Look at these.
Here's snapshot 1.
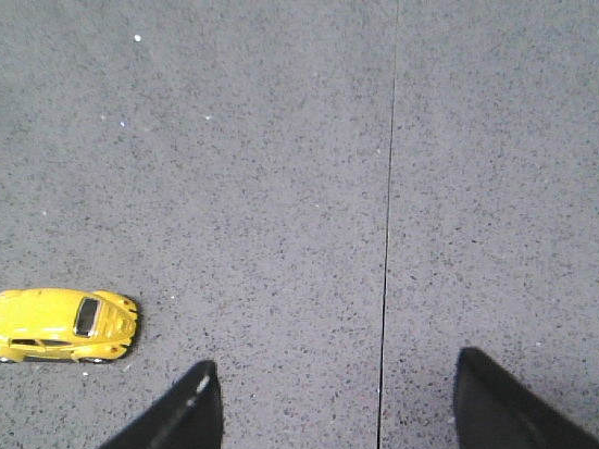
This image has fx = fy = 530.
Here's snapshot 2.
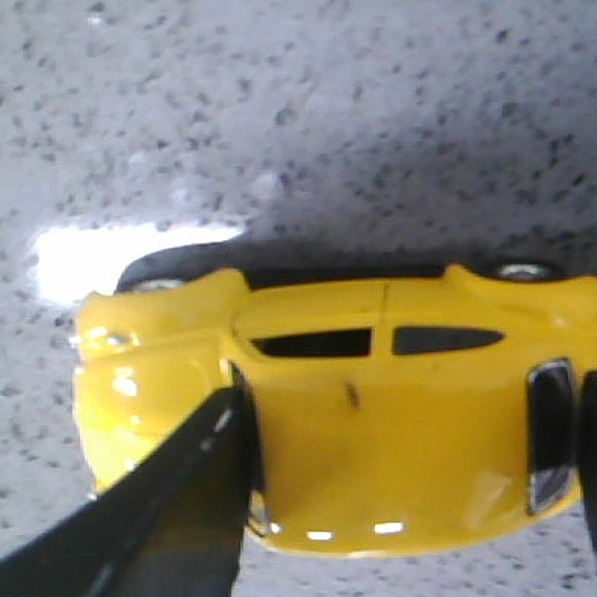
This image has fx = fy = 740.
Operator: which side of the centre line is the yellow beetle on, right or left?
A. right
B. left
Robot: A
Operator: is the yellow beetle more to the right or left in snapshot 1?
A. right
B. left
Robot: B
